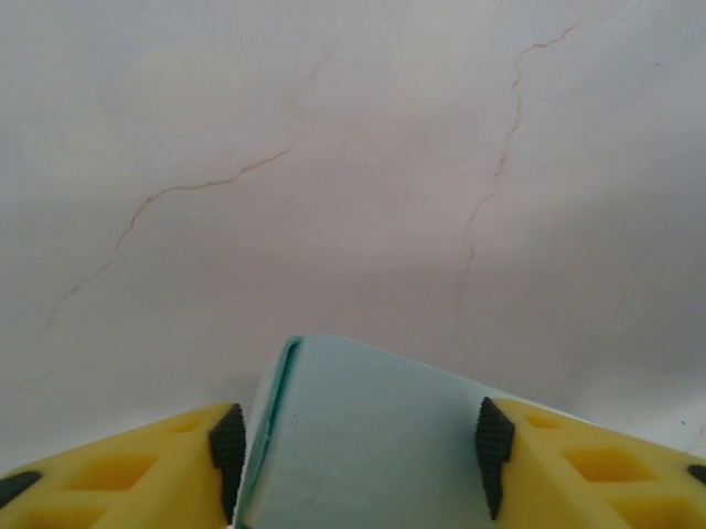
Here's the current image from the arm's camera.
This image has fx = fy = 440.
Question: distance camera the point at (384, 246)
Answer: 214 mm.

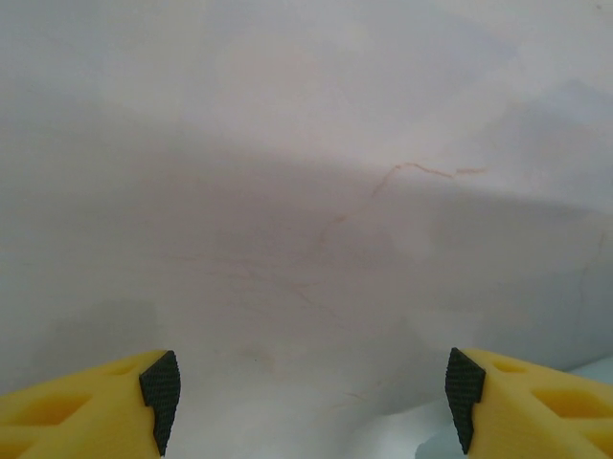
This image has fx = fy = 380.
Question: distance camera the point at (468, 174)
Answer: 218 mm.

